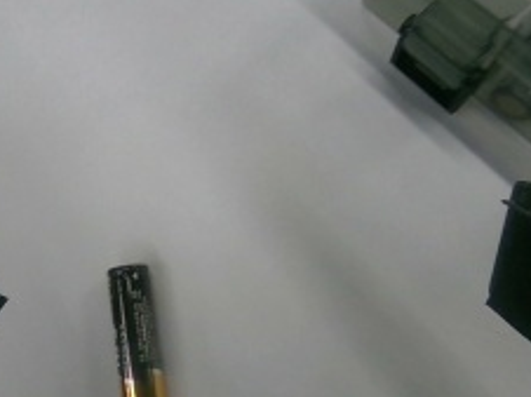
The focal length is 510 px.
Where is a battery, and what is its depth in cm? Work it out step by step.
Pixel: (135, 320)
Edge pixels: (117, 346), (155, 341)
Size in pixels = √((155 − 117)² + (346 − 341)²) = 38 px
Actual size ≈ 1.2 cm
Distance = focal length × actual size ÷ size in pixels = 510 × 1.2 ÷ 38 = 16.1 cm
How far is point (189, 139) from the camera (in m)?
0.182
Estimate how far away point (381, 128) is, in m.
0.167
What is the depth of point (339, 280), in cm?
16.4
